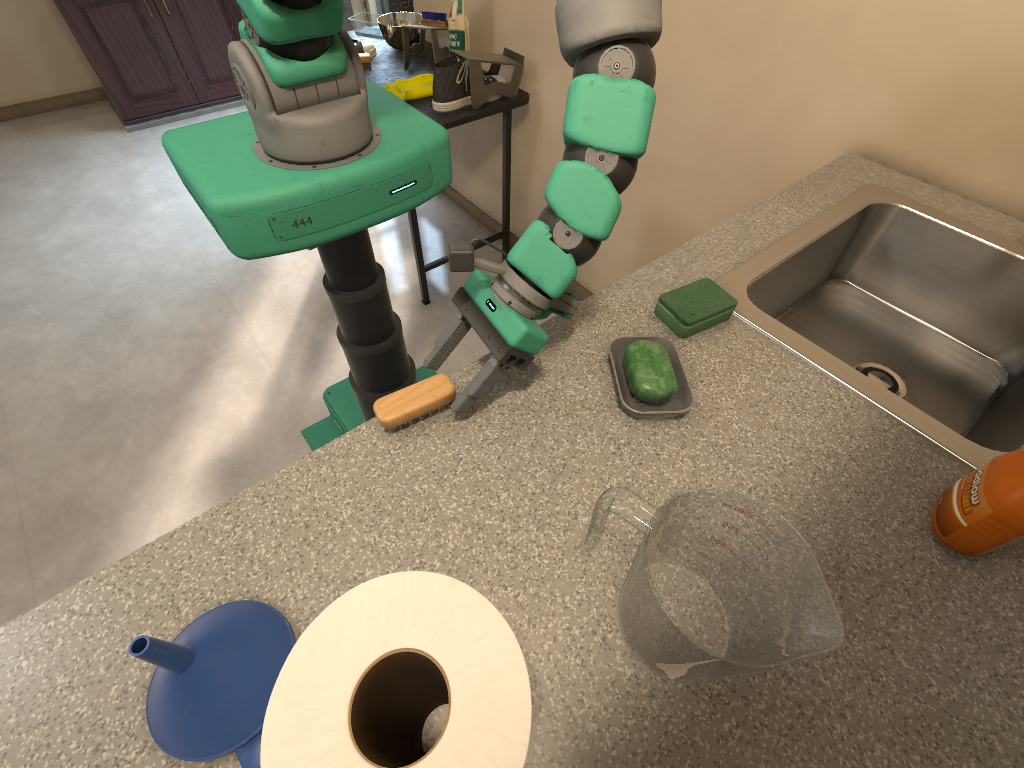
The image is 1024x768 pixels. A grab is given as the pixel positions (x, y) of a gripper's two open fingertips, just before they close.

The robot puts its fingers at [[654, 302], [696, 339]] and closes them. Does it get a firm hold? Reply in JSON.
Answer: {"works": true}

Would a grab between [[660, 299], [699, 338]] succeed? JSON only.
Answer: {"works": true}

